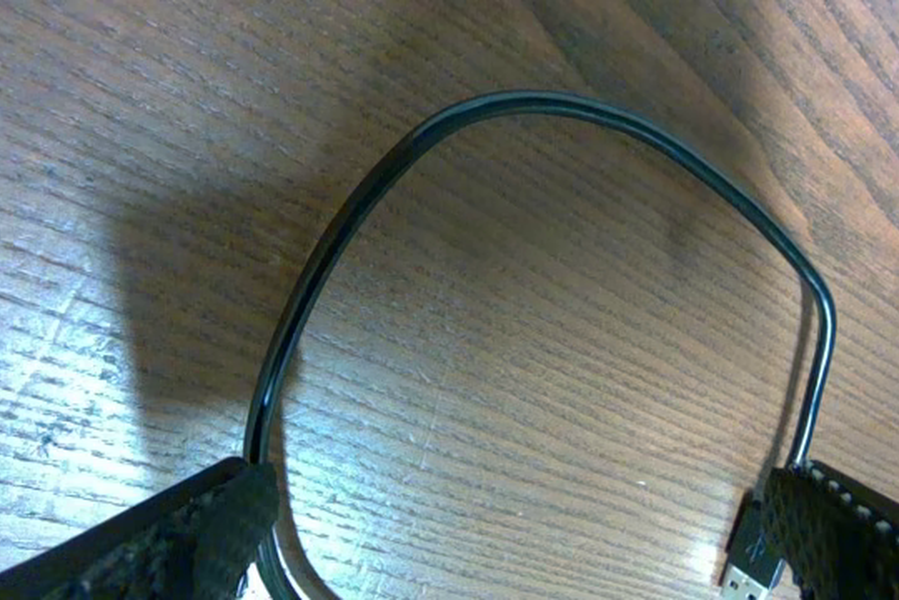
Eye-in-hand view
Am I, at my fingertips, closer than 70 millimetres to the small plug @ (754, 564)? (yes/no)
no
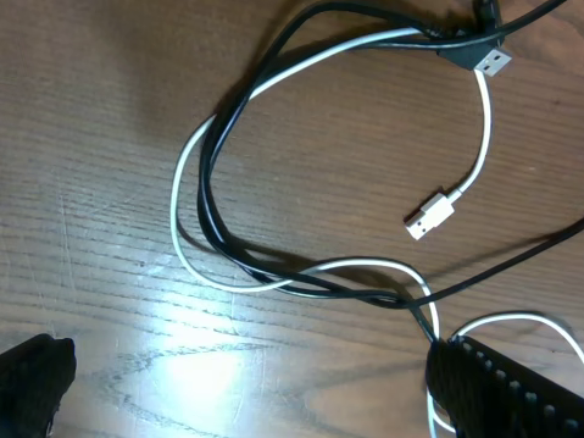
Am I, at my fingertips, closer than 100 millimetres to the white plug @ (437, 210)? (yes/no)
no
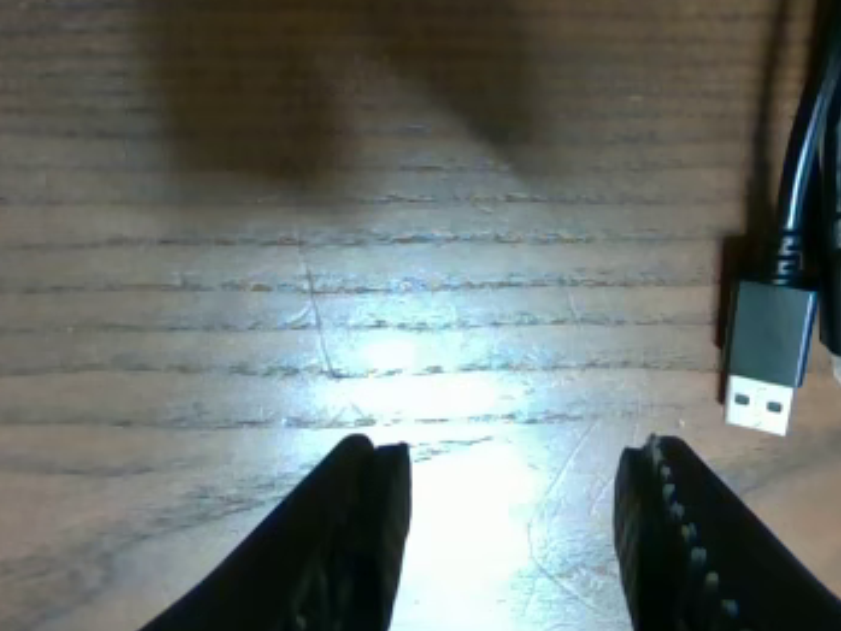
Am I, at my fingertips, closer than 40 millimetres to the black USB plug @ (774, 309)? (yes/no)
no
